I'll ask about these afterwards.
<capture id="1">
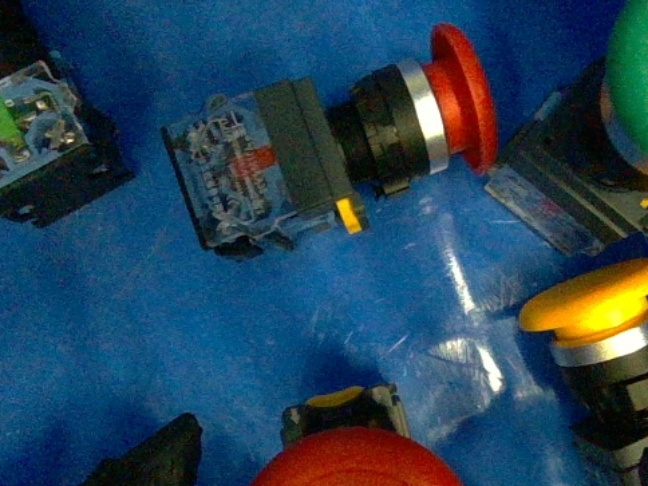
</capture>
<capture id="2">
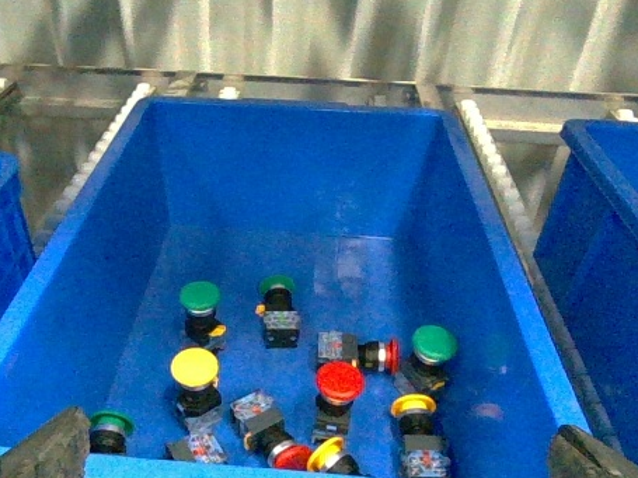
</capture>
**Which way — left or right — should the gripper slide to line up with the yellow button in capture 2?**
left

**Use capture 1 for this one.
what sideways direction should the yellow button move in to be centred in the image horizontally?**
left

